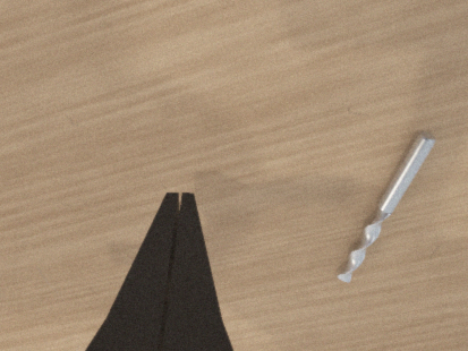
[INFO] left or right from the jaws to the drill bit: Right
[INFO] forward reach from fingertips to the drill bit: 1.2 cm
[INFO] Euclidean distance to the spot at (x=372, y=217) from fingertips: 6.3 cm
